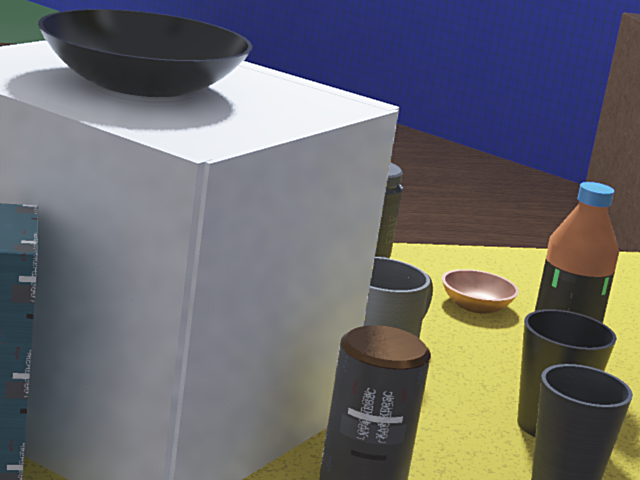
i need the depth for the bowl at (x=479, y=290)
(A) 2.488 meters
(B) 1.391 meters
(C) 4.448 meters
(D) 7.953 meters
B
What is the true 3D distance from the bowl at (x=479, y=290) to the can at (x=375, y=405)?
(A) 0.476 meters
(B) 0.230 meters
A
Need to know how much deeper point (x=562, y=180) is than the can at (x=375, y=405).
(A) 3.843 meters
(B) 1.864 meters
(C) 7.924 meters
A
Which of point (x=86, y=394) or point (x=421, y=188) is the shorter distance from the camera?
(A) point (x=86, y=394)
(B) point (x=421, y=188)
A
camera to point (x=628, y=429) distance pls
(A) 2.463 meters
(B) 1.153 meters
B
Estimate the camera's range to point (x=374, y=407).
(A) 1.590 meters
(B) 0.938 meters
B
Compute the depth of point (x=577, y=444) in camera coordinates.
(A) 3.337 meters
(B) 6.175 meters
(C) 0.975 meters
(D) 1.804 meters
C
